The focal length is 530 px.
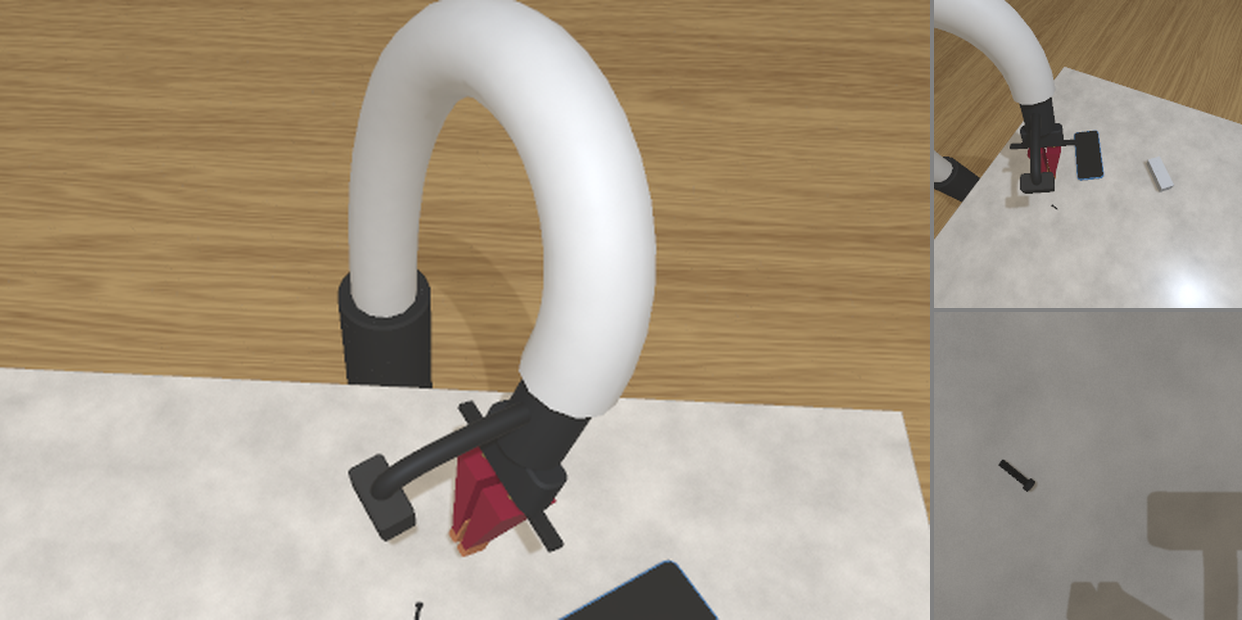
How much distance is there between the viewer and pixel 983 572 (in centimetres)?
24.6

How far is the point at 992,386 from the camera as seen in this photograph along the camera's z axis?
23.8 centimetres

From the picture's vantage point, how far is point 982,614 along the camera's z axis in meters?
0.248

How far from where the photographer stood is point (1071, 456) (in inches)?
9.85

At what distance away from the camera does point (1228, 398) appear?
10.46 inches

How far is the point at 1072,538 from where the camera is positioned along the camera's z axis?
0.255m

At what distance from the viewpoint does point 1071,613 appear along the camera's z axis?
259mm

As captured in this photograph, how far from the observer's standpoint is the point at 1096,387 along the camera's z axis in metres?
0.249
